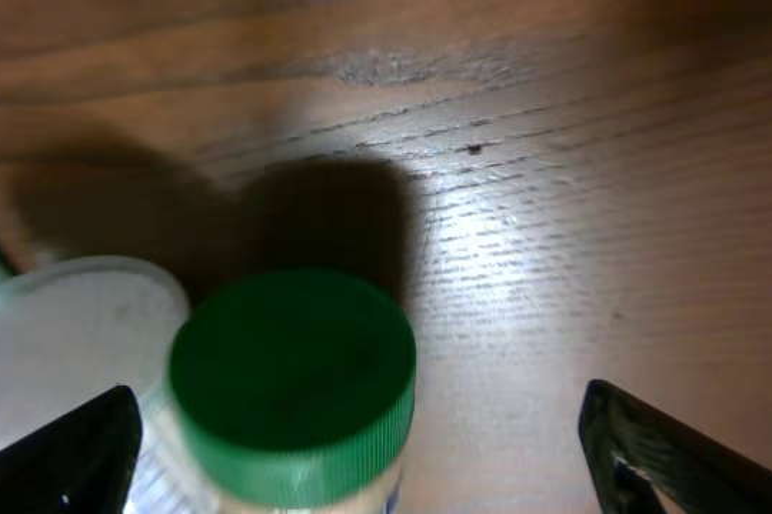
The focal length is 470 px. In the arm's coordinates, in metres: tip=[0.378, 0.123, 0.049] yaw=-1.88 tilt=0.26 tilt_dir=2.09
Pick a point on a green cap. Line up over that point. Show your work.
Green cap: pixel (293, 357)
Going straight down, the gripper lands at: (387, 256)
Offset right in the image ≈ -0.019 m
Offset up in the image ≈ -0.007 m
Image right, in the arm's axes = (cos(yaw), sin(yaw)) = (cos(-1.88), sin(-1.88)) = (-0.304, -0.953)
Image up, in the arm's axes = (-sin(yaw), cos(yaw)) = (0.953, -0.304)
Move = offset right × image right + offset up × image up = -0.019 × (-0.304, -0.953) + (-0.007) × (0.953, -0.304) = (-0.001, 0.020) m
Goal = tip + move = (0.378, 0.123) + (-0.001, 0.020) = (0.377, 0.143) m
Length of the move = √((-0.001)² + 0.020²) = 0.02002 m
Lined up already (within 0.02 m)? 0.02002 ≥ 0.02, so no
